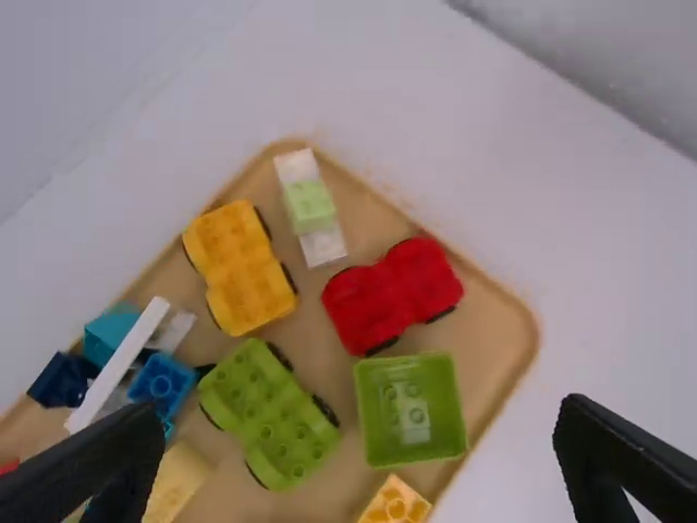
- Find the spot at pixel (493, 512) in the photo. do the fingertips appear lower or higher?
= higher
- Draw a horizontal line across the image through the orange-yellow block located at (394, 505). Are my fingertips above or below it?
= above
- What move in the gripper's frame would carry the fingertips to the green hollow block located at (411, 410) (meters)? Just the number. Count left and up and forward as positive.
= [-0.035, -0.136, 0.139]
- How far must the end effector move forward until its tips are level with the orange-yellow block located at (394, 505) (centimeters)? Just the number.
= 10.6
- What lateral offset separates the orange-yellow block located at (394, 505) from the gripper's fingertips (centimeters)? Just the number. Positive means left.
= -2.3
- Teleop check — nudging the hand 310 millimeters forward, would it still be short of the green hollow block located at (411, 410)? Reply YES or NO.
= NO
